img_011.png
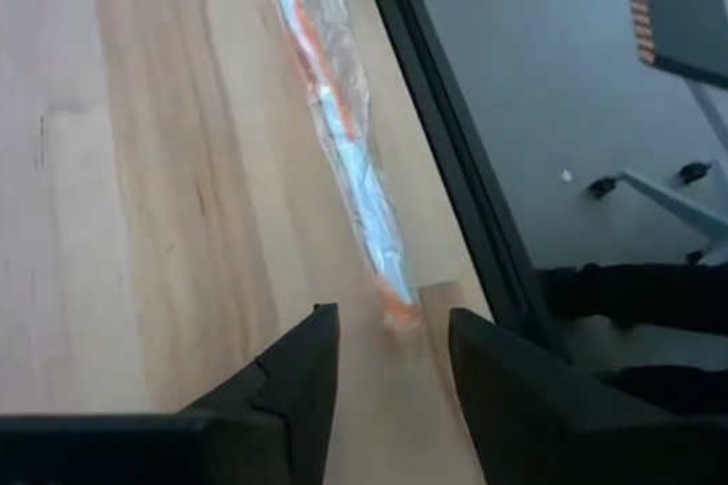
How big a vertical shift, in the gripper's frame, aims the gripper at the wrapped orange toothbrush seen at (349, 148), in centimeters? up: 3.7 cm
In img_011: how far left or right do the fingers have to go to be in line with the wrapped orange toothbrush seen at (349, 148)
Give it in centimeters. left: 1.2 cm
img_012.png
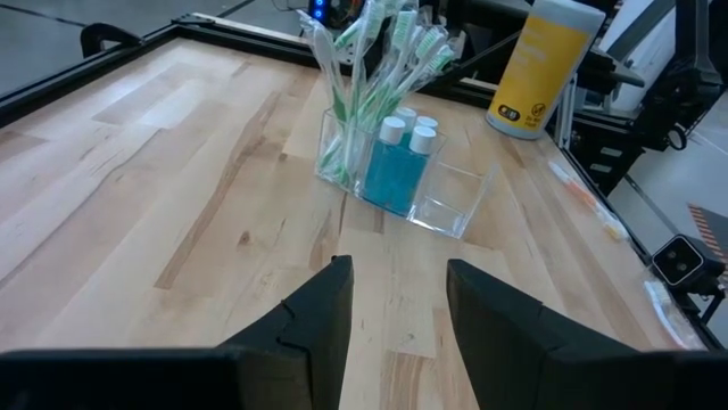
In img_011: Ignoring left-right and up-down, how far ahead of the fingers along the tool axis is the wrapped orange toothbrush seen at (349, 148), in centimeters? 5.1 cm
